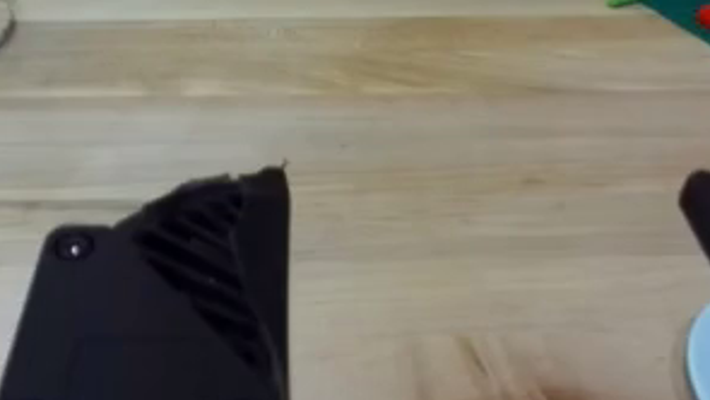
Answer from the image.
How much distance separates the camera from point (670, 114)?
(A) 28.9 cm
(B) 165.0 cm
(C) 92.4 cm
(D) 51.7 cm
(D)
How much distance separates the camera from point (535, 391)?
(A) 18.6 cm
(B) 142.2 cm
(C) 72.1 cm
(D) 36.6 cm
(D)
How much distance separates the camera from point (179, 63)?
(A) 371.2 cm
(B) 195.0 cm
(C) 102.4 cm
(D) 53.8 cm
(D)
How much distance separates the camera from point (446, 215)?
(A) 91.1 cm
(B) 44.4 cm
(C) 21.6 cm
(B)
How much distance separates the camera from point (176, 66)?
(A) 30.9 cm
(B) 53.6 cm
(B)
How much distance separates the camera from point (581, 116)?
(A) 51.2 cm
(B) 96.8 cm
(A)
